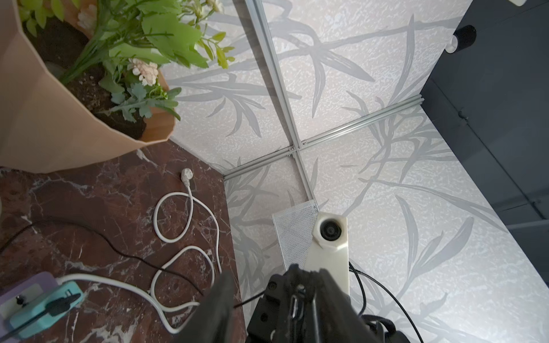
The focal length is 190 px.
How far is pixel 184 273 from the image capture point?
0.494 metres

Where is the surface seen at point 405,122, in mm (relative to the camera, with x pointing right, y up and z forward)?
(577, 199, 843)

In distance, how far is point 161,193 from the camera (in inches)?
19.98

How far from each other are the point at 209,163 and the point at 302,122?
437 millimetres

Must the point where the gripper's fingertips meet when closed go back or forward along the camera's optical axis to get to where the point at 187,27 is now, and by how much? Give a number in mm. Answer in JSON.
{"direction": "forward", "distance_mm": 124}

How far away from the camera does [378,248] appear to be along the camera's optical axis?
2.364 feet

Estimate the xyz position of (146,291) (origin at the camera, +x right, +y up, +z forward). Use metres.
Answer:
(-0.253, -0.227, 0.384)

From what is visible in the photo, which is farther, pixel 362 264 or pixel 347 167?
pixel 347 167

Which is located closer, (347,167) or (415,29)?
(415,29)

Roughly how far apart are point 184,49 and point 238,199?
75.4 centimetres

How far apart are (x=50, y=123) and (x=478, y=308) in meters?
1.048

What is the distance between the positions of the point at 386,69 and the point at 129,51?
0.739 m

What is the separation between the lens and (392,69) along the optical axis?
674 millimetres

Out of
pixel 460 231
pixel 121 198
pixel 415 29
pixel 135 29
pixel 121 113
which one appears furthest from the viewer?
pixel 460 231

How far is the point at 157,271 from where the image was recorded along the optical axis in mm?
419

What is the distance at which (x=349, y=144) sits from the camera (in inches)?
34.54

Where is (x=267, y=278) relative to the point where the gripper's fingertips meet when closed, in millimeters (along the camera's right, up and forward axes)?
(-23, -366, 695)

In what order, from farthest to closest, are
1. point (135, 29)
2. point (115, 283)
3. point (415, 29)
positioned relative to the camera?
1. point (415, 29)
2. point (115, 283)
3. point (135, 29)

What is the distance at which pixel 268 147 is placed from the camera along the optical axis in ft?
2.936

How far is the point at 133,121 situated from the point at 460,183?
1004 mm

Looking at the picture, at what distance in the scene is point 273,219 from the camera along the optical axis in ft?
2.437

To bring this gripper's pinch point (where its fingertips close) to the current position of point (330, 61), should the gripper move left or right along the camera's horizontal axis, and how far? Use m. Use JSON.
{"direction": "right", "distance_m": 0.173}

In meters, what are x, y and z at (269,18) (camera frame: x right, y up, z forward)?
(-0.008, 0.321, 0.435)

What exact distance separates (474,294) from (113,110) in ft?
3.385

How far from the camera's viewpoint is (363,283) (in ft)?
2.290

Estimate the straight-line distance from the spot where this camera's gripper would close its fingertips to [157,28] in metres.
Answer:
0.273

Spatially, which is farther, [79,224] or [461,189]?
[461,189]
